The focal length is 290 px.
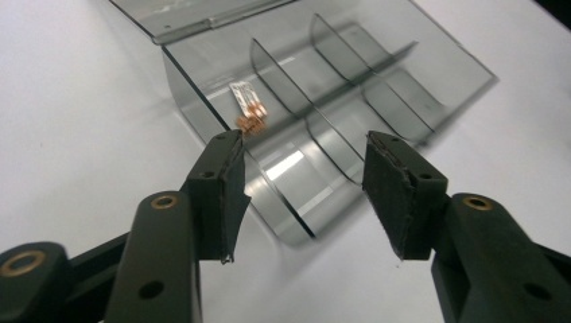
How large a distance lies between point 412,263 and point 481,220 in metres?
0.127

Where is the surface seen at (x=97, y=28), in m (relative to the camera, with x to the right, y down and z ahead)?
(-0.128, -0.091, 0.198)

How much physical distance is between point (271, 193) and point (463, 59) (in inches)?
6.92

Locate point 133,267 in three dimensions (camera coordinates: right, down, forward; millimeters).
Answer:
(-29, 20, 55)

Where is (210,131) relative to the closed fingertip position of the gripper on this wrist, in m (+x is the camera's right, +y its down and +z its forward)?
(-0.050, -0.018, 0.044)

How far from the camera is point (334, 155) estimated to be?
196mm

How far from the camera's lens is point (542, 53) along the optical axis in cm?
32.1

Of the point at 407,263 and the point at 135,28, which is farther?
the point at 135,28

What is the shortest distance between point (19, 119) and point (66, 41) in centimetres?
6.2

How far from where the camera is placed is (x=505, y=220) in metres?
0.066

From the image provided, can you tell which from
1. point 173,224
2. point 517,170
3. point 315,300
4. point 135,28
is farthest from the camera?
point 517,170

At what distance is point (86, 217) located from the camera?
146 millimetres

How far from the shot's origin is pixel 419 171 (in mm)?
79

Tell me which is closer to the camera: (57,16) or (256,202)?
(256,202)

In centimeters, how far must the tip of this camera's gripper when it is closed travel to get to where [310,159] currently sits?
7.9

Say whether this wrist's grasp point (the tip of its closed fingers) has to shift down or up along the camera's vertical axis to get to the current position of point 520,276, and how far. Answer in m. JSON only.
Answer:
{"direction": "down", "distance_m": 0.019}

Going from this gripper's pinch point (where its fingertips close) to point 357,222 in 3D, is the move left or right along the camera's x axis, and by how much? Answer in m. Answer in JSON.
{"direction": "right", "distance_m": 0.035}

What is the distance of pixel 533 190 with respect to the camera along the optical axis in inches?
9.01

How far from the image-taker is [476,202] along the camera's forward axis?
0.073 m

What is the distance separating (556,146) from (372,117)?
184mm

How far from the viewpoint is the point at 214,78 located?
0.196m

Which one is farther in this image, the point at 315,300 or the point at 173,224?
the point at 315,300

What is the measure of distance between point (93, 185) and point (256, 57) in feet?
0.411

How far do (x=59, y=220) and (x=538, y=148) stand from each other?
350 millimetres

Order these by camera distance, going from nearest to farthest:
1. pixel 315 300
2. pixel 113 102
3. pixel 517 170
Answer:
pixel 315 300 → pixel 113 102 → pixel 517 170

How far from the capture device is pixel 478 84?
209mm

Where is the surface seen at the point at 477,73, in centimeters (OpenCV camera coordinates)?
(13.6, -6.3, 20.6)
